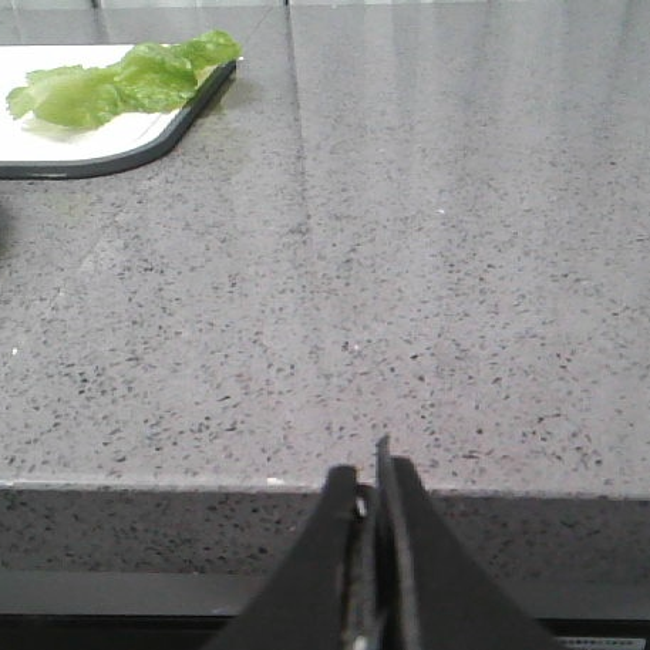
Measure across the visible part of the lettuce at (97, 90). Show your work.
True span ≈ 13.5 cm
Opposite edges: (9, 111), (234, 59)
Apparent span = √((234 - 9)² + (111 - 59)²) = 231 px
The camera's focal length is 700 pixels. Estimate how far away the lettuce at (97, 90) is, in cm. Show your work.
Distance = focal length · true span / apparent span = 700 · 13.5 / 231 = 40.9 cm
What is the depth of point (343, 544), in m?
0.09
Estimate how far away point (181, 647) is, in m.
0.22
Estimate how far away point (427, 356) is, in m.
0.23
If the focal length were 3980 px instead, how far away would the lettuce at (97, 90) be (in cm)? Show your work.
Distance = focal length · true span / apparent span = 3980 · 13.5 / 231 = 232.6 cm
